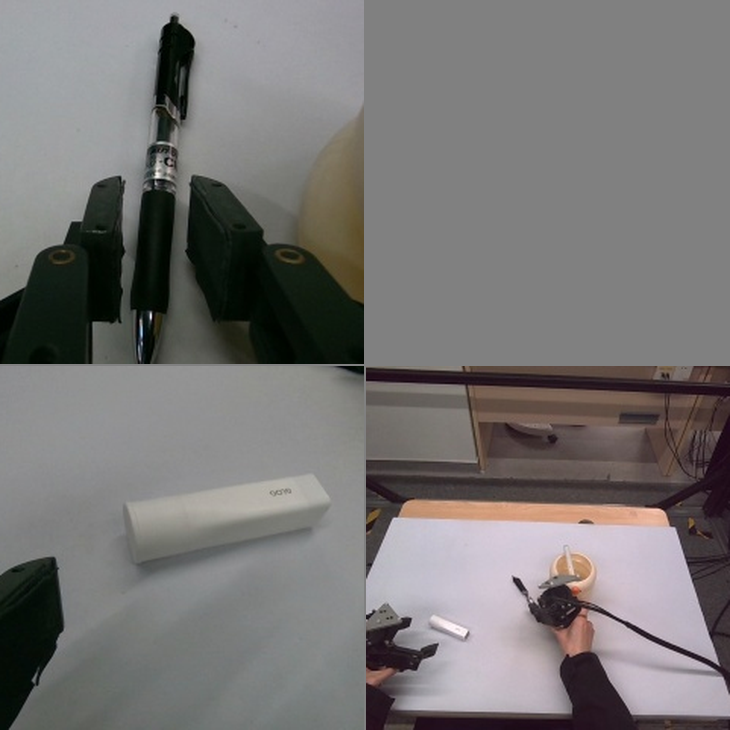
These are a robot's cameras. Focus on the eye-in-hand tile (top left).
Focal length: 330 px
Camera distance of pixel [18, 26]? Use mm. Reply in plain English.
It's 166 millimetres away.

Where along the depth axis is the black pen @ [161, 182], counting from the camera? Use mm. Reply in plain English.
Looks like 97 millimetres.

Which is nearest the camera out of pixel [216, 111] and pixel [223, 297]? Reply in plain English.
It looks like pixel [223, 297] is nearer.

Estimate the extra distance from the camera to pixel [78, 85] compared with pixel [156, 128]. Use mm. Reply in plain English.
Depth difference is 28 millimetres.

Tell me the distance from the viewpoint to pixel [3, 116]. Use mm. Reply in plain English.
Looks like 138 millimetres.

